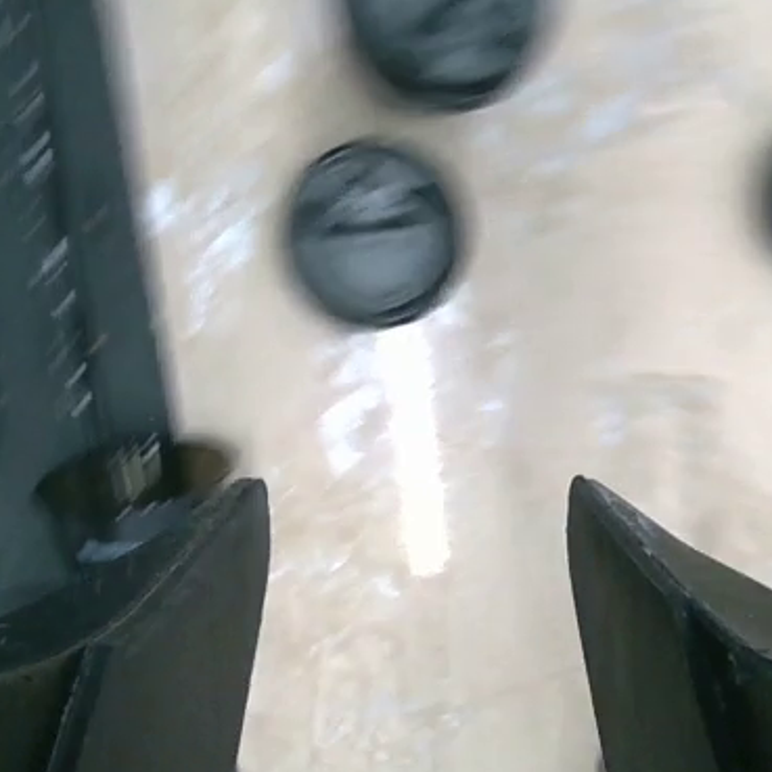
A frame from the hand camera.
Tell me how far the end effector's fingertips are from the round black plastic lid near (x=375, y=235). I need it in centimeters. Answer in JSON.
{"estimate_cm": 28.1}
